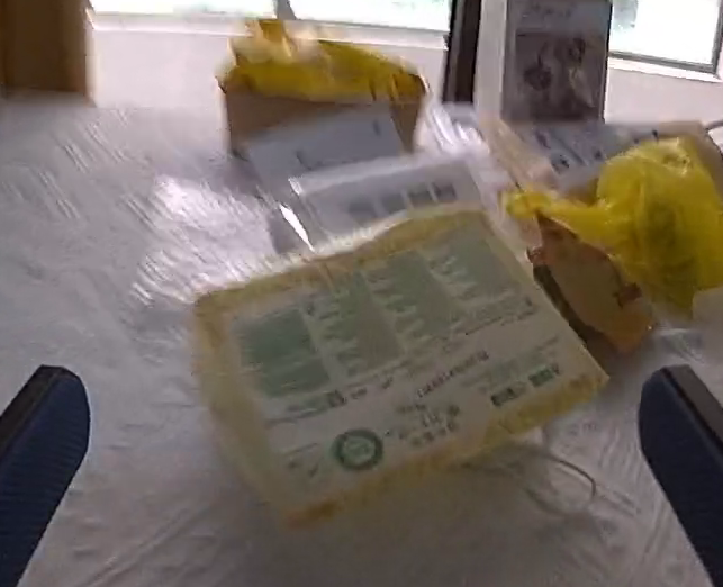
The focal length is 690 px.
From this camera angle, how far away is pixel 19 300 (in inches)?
12.89

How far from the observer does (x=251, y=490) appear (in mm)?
244

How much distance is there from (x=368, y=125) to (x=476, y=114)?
0.160 meters

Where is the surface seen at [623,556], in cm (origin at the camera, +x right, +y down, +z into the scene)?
(9.1, 9.6, 22.1)

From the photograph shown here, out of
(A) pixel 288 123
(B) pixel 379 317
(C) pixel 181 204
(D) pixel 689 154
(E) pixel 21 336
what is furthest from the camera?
(A) pixel 288 123

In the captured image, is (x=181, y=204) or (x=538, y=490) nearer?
(x=538, y=490)

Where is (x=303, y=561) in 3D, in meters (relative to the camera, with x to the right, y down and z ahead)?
(-0.019, 0.090, 0.219)

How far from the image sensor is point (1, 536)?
0.084 meters

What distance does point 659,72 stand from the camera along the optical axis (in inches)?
86.46

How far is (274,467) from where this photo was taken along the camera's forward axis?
0.699ft

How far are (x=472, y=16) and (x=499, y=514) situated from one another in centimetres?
61.4

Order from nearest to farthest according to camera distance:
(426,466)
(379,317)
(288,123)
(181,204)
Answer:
(426,466) → (379,317) → (181,204) → (288,123)

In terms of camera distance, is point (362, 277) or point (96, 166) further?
point (96, 166)

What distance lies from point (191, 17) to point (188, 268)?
6.129 feet

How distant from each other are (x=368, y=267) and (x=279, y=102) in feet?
0.909

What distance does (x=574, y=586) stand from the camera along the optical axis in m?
0.212

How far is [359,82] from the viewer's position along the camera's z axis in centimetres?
52.2

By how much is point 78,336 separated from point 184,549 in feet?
0.444

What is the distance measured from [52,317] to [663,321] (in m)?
0.315

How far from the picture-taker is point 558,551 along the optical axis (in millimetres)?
225

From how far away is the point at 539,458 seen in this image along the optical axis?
26.6 centimetres

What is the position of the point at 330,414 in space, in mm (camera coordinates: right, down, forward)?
(-10, 40, 225)

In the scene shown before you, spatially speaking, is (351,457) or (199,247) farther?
(199,247)
